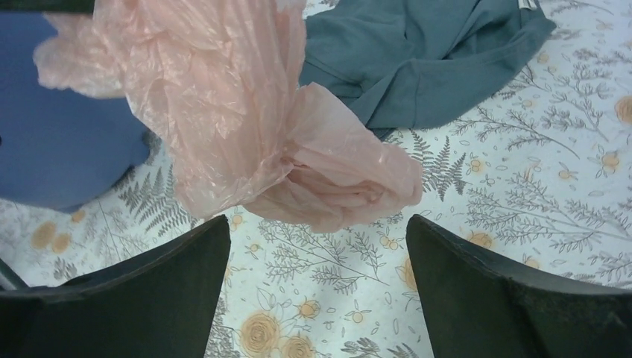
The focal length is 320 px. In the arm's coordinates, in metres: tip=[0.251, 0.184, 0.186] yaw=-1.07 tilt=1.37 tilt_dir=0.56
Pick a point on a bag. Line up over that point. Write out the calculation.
Bag: pixel (223, 112)
Going straight down, the gripper lands at: (370, 288)
Error right in the image: about -0.020 m
Error up in the image: about 0.026 m
Image right, in the arm's axes = (cos(yaw), sin(yaw)) = (cos(-1.07), sin(-1.07)) = (0.480, -0.877)
Image up, in the arm's axes = (-sin(yaw), cos(yaw)) = (0.877, 0.480)
Move = error right * image right + error up * image up = -0.020 * (0.480, -0.877) + 0.026 * (0.877, 0.480) = (0.013, 0.030) m
New position = tip + move = (0.251, 0.184) + (0.013, 0.030) = (0.264, 0.214) m
Distance to move = sqrt(0.013^2 + 0.030^2) = 0.033 m
Lined up already (within 0.02 m)? 0.033 >= 0.02, so no
